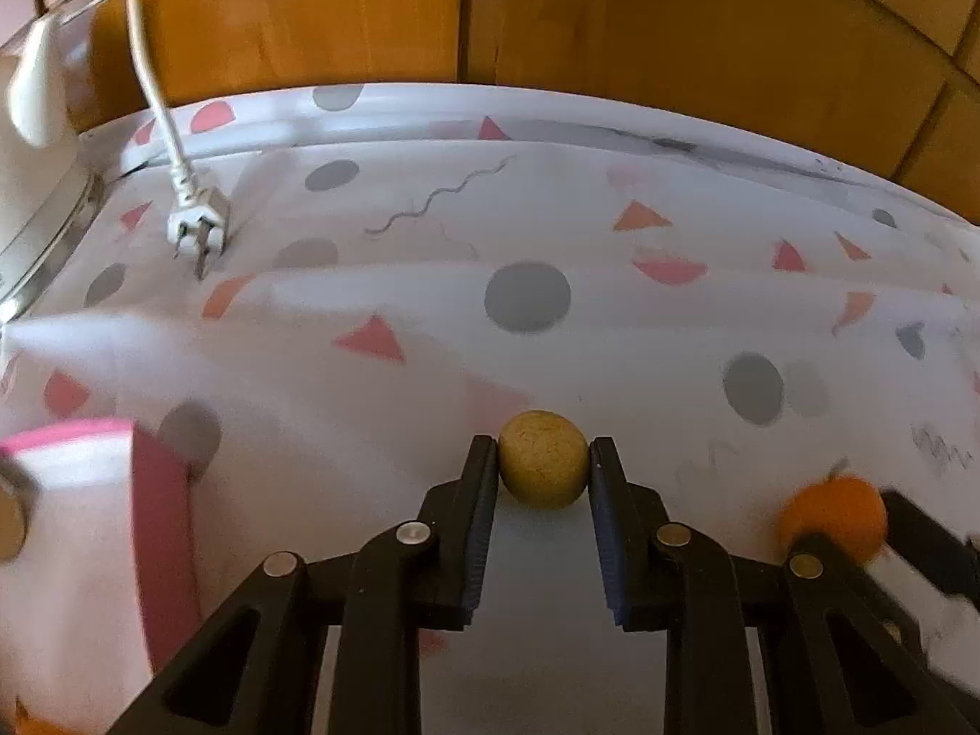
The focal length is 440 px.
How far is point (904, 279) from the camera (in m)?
0.23
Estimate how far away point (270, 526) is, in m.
0.11
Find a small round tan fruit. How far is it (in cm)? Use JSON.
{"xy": [542, 468], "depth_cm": 10.8}
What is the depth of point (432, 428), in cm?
13.4
